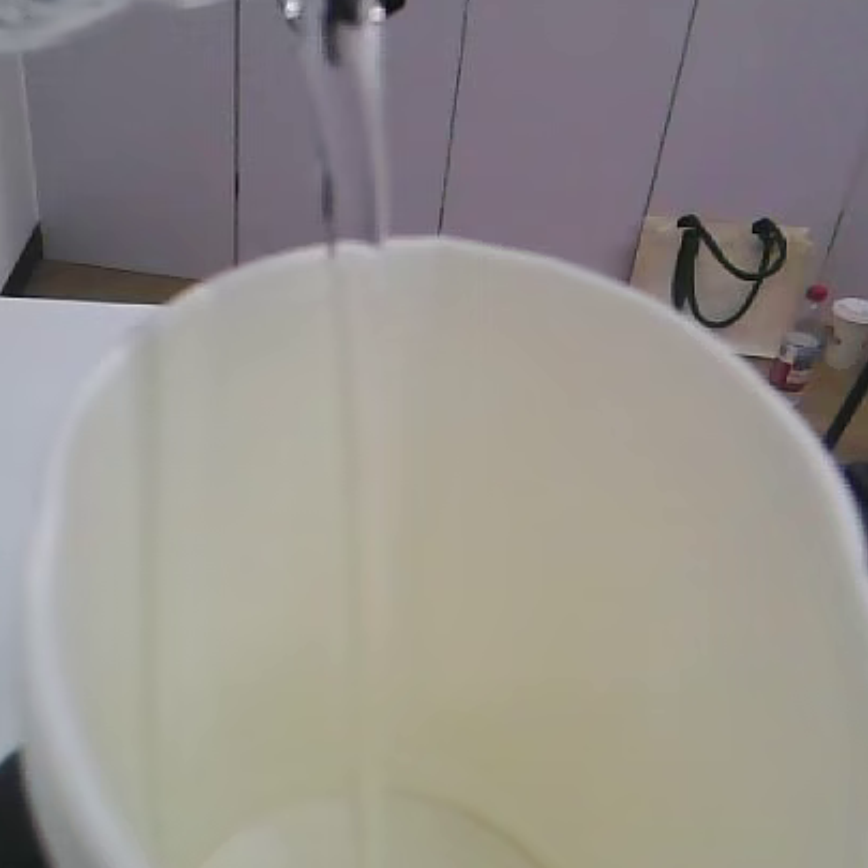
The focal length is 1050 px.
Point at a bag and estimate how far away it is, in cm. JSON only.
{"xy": [734, 275], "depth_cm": 218.0}
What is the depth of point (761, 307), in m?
2.22
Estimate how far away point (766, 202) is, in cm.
212.7
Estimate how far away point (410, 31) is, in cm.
186.9
